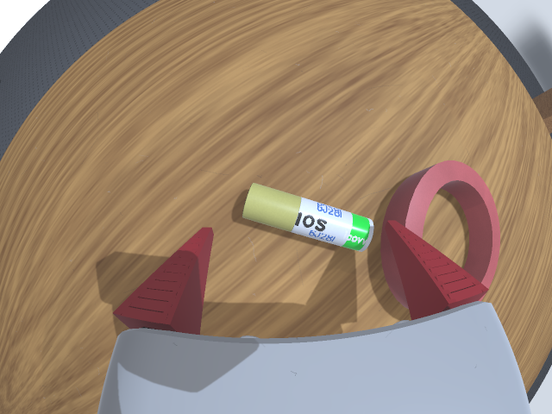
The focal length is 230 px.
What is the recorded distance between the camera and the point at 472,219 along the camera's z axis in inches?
4.91

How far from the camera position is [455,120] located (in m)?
0.142

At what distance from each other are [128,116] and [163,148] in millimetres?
42

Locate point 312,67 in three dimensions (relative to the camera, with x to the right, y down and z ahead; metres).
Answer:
(0.026, -0.097, 0.135)

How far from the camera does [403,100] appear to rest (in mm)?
138

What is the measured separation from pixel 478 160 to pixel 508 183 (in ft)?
0.202

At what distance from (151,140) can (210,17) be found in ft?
0.400

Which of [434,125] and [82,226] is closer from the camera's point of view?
[82,226]

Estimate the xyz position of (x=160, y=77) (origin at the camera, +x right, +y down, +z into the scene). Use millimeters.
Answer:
(-82, -92, 127)

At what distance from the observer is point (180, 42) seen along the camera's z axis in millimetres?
132

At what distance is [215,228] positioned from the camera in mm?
118

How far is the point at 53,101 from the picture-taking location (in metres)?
0.119

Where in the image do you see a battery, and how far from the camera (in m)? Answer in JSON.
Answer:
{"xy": [307, 217], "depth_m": 0.103}

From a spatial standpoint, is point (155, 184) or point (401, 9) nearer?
point (155, 184)

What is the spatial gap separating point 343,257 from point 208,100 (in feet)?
0.411

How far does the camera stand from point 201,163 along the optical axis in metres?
0.122

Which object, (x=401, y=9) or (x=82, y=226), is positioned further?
(x=401, y=9)

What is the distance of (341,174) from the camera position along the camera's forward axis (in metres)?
0.126
